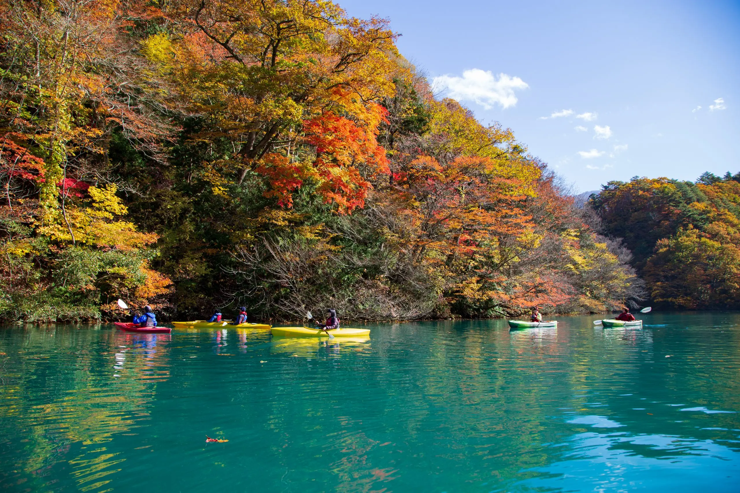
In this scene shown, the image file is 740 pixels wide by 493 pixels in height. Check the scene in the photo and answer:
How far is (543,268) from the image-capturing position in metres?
26.7

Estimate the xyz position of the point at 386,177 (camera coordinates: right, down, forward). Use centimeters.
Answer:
(88, -362, 2356)

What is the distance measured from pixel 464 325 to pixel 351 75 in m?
11.6

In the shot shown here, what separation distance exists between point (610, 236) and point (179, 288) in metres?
43.8

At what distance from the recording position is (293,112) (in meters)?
16.7

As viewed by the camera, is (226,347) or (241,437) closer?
(241,437)

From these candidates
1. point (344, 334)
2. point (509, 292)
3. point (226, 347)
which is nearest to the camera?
point (226, 347)

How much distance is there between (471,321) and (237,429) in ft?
63.2

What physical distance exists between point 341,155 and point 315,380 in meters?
12.8

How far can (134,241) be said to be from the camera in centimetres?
1748

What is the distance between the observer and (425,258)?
22.2 m

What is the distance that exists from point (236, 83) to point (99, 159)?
723 cm

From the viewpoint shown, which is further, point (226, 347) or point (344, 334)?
point (344, 334)

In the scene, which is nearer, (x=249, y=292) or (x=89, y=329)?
(x=89, y=329)

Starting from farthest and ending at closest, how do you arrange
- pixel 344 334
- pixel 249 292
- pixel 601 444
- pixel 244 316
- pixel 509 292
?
pixel 509 292 → pixel 249 292 → pixel 244 316 → pixel 344 334 → pixel 601 444

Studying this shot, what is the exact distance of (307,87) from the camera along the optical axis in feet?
58.1

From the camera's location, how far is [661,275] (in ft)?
136

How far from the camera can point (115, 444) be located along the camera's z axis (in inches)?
169

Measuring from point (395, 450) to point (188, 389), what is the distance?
375 centimetres

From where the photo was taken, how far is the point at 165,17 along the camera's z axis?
79.5ft

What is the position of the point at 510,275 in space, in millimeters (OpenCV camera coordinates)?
(7788, 1582, 24922)

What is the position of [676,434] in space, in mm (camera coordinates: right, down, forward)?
(3295, 2025, 4852)

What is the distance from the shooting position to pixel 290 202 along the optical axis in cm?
1870
